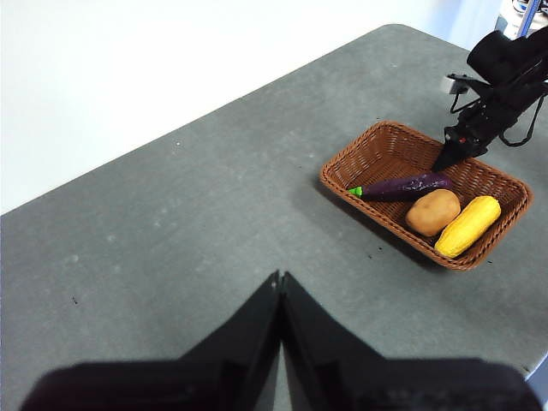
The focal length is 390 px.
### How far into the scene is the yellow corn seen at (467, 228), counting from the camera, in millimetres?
Approximately 572 mm.

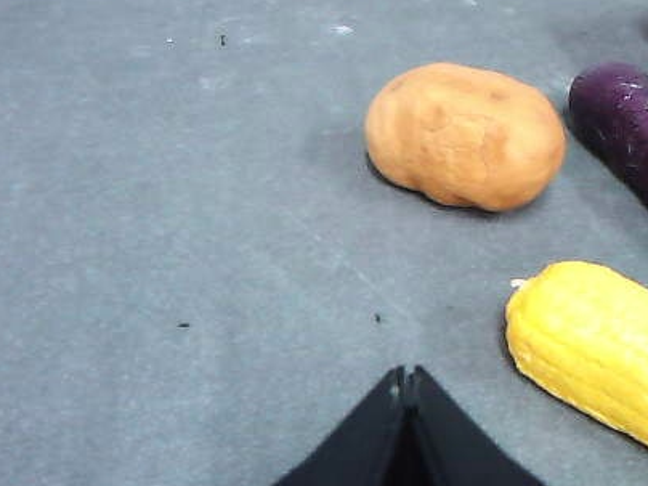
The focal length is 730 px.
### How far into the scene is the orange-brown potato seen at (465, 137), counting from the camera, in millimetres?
Approximately 300 mm.

